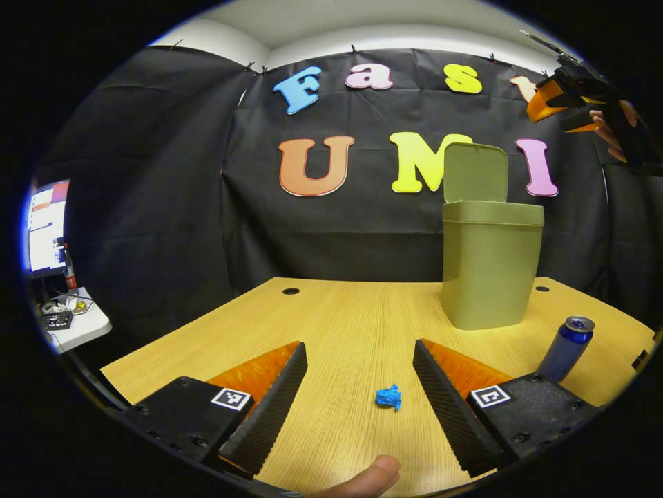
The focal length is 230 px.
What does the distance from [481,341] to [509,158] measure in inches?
31.91

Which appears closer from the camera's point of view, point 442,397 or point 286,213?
point 442,397

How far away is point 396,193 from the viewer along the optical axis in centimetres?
74.5

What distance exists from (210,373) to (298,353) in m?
0.260

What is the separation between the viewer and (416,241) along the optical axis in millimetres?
733

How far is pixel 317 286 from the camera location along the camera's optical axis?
70.5cm

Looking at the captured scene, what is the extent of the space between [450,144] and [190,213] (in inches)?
35.54

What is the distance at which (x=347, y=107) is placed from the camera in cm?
77.3

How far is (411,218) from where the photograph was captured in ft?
2.413

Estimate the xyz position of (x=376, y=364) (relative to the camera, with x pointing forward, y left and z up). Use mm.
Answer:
(292, -64, -202)

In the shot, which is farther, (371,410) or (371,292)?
(371,292)

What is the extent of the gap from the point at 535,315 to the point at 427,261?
440 mm

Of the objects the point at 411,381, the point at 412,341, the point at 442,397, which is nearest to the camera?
the point at 442,397

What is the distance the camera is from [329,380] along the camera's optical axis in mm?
262

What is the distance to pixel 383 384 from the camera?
0.793 ft

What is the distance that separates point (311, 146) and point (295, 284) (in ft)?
1.965

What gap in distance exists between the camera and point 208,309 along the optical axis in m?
0.785

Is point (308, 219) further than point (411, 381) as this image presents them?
Yes

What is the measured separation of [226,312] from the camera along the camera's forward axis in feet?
1.631

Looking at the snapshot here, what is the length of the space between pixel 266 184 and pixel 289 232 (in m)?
0.249

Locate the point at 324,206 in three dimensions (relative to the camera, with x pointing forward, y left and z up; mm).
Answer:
(792, 28, 175)

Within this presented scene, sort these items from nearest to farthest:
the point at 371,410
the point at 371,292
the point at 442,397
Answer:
the point at 442,397 < the point at 371,410 < the point at 371,292

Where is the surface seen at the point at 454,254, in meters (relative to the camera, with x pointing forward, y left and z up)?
(0.389, -0.243, -0.012)
